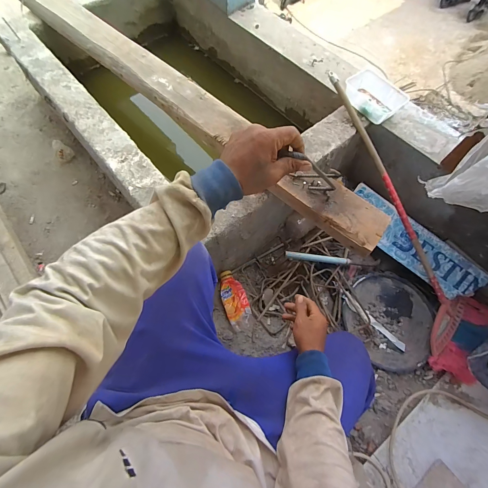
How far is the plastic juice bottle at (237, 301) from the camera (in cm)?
87.4
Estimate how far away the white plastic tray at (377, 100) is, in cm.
83.4
